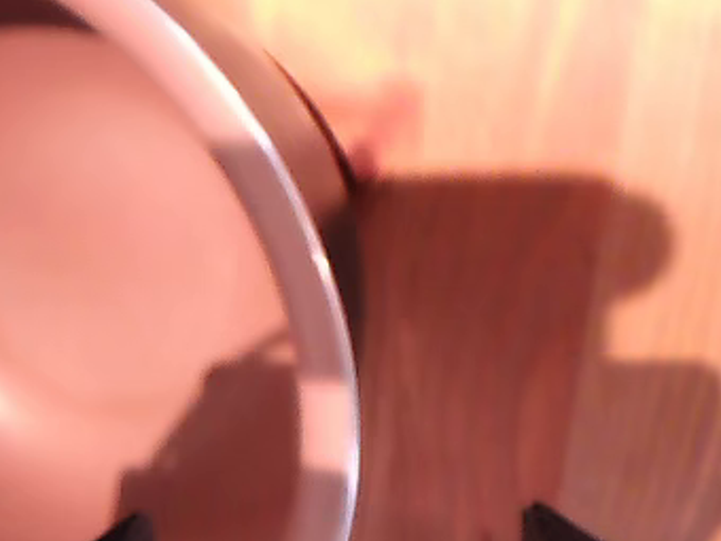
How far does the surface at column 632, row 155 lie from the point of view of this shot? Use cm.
24 centimeters
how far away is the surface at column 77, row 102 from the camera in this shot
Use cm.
25 centimeters
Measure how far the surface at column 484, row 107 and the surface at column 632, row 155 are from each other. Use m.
0.04 meters
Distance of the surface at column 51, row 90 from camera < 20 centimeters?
No
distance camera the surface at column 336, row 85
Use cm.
25 centimeters
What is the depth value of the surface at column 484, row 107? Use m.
0.24 meters
